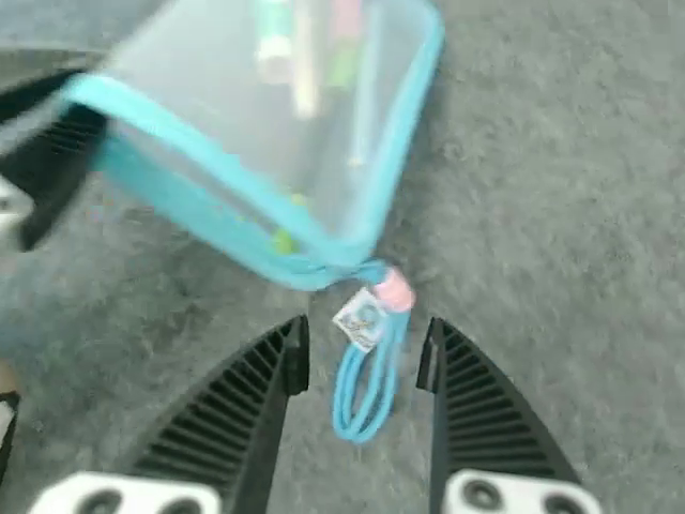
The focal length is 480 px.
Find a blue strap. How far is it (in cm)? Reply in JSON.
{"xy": [358, 428], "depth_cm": 28.4}
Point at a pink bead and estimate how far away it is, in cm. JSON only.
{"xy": [393, 291], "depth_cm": 27.0}
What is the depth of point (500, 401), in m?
0.100
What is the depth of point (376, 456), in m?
0.286
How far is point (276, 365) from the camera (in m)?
0.114
